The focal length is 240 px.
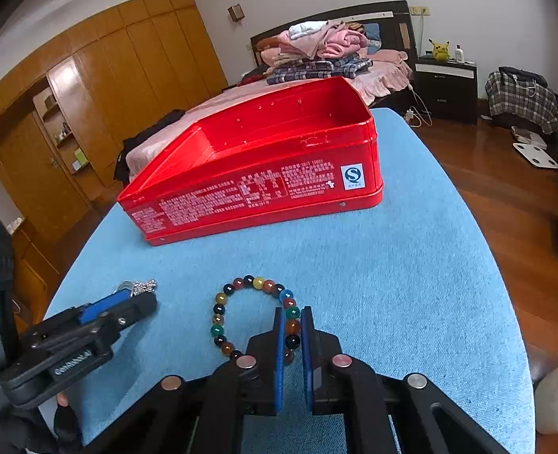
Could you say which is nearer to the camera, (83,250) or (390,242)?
(390,242)

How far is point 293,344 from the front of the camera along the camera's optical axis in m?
0.113

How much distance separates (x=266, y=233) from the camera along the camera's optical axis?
0.195 m

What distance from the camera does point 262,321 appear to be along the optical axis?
0.136 meters

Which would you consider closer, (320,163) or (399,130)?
(320,163)

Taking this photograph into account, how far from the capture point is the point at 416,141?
239 millimetres

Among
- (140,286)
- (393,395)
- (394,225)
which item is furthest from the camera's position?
(140,286)

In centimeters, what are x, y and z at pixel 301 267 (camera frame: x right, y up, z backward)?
(1.5, -2.6, -15.6)

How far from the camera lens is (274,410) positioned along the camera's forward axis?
55mm

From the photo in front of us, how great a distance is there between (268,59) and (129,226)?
70.75 inches

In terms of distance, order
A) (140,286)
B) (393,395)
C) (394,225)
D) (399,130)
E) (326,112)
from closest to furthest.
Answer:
(393,395), (394,225), (140,286), (399,130), (326,112)

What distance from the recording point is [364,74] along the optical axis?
1134 millimetres

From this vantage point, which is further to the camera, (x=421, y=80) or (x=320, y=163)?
(x=421, y=80)

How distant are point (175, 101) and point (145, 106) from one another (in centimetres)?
45.1

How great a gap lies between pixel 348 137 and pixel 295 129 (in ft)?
0.777

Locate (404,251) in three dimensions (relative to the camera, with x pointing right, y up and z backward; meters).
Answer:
(0.078, -0.014, -0.138)

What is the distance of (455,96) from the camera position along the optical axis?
4.030 ft

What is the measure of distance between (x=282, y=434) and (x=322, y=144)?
0.165 m

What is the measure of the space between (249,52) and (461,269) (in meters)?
3.482

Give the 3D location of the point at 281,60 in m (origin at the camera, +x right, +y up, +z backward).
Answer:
(-0.002, 1.019, -1.240)

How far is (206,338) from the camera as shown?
138 millimetres

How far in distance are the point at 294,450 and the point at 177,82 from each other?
3.709m

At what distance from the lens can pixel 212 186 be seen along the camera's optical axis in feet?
0.597
